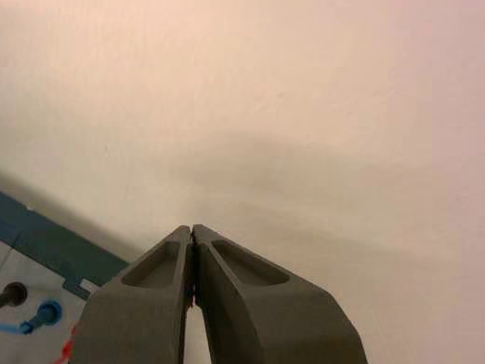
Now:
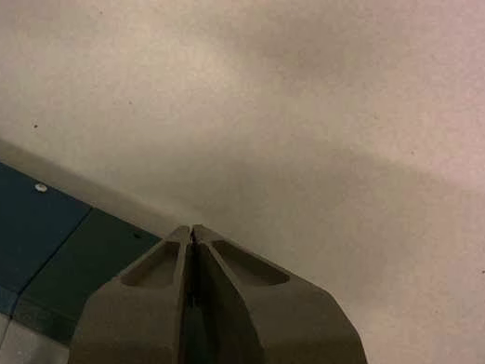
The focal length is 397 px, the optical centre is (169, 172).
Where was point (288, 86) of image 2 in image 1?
[114, 226]
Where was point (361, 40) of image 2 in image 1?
[149, 197]
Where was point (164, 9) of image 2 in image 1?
[42, 192]
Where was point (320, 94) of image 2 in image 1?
[132, 228]
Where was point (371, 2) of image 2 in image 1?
[150, 178]
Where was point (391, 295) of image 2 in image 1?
[200, 350]
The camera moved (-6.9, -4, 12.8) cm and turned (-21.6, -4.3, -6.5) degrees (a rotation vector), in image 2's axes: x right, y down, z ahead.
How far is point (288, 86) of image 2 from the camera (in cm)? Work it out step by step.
Match in image 1: (114, 226)
Lens distortion: small
Without the rotation = (114, 226) rotated by (21.6, 4.3, 6.5) degrees = (146, 69)
Shift in x = 146 - 288 = -142 px
Pixels from centre = 146 - 169 = -23 px
Depth = (focal length * move right - pixels from centre * move ahead) / shift = (397 * (-6.9) - (-23) * 12.8) / (-142) = (-2739.3 - (-294.4)) / (-142) = -2444.9 / (-142) = 17.2 cm
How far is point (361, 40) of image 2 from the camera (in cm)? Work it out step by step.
Match in image 1: (149, 197)
Lens distortion: small
Without the rotation = (149, 197) rotated by (21.6, 4.3, 6.5) degrees = (185, 43)
Shift in x = 185 - 361 = -176 px
Pixels from centre = 185 - 169 = 16 px
Depth = (focal length * move right - pixels from centre * move ahead) / shift = (397 * (-6.9) - 16 * 12.8) / (-176) = (-2739.3 - 204.8) / (-176) = -2944.1 / (-176) = 16.7 cm
